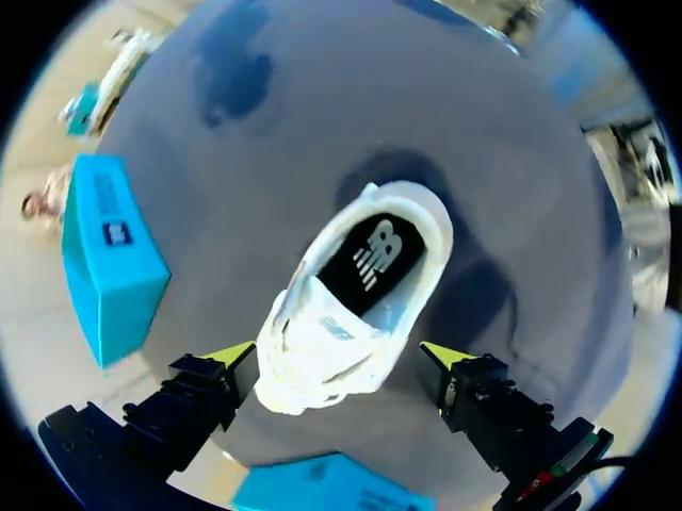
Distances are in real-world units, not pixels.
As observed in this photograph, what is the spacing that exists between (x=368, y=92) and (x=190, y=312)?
393 mm

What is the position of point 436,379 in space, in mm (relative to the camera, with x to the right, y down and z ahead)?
(41, 50, 80)

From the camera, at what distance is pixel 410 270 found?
0.181 m

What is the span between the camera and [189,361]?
0.064 meters

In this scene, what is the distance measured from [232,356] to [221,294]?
22.5 cm

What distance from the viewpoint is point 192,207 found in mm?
265

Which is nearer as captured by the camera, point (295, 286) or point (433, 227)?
point (433, 227)

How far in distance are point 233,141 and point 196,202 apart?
0.100m

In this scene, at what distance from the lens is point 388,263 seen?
0.187 m

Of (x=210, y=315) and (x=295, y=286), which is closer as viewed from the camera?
(x=295, y=286)

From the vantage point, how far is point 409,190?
4.83 inches

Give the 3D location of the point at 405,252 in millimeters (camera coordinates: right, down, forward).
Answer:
(55, -7, 182)

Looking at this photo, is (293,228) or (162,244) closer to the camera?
(293,228)

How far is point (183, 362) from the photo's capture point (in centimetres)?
6.2

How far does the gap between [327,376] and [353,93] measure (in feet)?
0.931

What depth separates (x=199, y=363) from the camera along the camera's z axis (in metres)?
0.065

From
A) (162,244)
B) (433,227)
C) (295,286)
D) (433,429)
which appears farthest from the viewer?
(162,244)

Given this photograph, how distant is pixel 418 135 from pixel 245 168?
20.3 centimetres

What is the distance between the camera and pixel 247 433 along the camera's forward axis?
31.9cm

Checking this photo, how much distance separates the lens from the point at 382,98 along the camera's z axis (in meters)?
0.201

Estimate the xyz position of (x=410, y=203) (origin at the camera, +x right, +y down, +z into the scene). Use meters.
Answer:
(0.038, -0.030, 0.113)

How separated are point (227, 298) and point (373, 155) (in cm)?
25.1

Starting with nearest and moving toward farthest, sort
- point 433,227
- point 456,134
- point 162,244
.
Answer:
point 433,227 → point 456,134 → point 162,244
